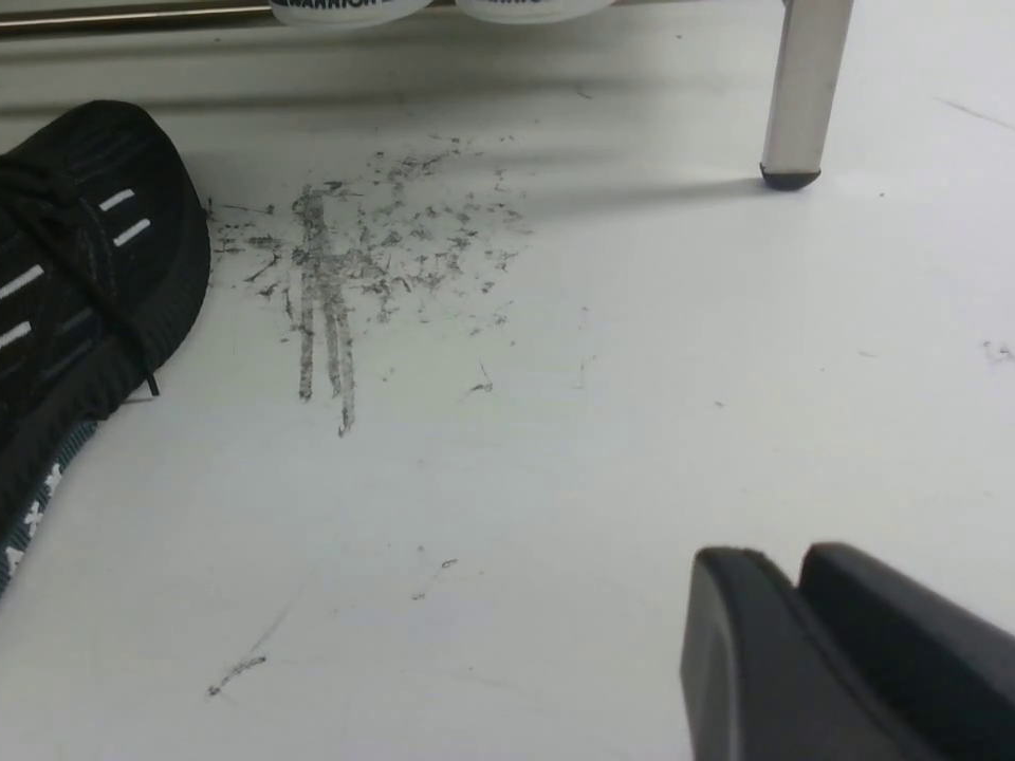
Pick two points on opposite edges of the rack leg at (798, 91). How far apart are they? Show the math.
Real span ≈ 2.1 cm
Edge pixels: (773, 88), (833, 97)
Span in the image = √((833 − 773)² + (97 − 88)²) = 61 px
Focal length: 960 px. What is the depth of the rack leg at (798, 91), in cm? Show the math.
Distance = focal length × real span ÷ span in the image = 960 × 2.1 ÷ 61 = 33.0 cm
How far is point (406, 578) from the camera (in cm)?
26.9
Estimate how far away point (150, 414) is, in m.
0.329
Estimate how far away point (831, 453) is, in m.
0.281
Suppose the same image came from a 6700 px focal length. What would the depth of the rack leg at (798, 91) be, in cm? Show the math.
Distance = focal length × real span ÷ span in the image = 6700 × 2.1 ÷ 61 = 230.7 cm
